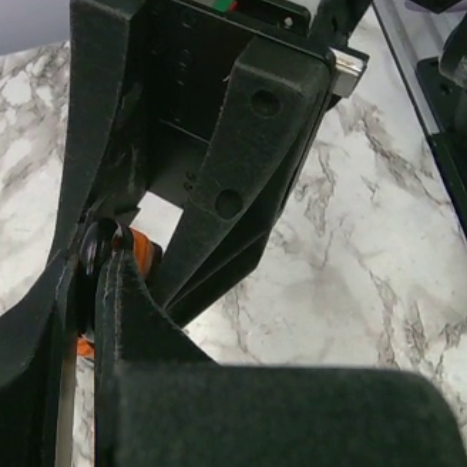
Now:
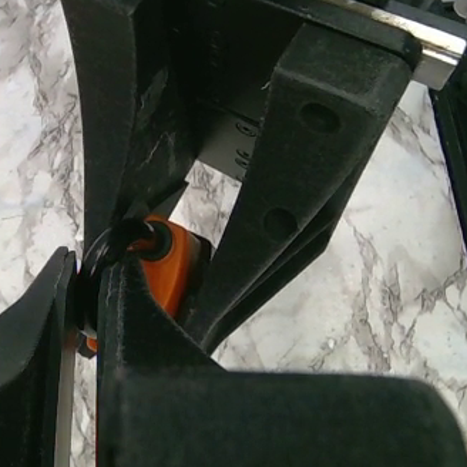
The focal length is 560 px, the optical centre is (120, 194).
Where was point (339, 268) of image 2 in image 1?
[360, 311]
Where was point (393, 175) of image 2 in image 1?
[402, 219]
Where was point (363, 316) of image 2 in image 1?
[389, 356]
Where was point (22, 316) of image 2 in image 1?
on the gripper
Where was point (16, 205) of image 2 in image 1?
hidden
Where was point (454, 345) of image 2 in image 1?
out of view
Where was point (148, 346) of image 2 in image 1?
on the gripper
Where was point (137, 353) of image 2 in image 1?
on the gripper
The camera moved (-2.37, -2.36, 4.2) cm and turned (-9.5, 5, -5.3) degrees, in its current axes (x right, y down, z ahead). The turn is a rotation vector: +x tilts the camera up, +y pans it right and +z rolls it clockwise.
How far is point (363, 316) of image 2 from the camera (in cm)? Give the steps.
Same point in image 1: (389, 356)
Lens distortion: small
Without the rotation = (389, 356) rotated by (9.5, -5, 5.3) degrees = (312, 275)
Parallax in x = 312 - 363 = -51 px
Pixels from centre = 312 - 120 = 192 px
Depth = (focal length * move right - pixels from centre * move ahead) / parallax = (560 * (-2.37) - 192 * 4.2) / (-51) = (-1327.2 - 806.4) / (-51) = -2133.6 / (-51) = 41.8 cm
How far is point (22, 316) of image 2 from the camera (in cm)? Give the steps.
Same point in image 1: it moves with the camera, so can't triangulate
Depth ~ 9.7 cm
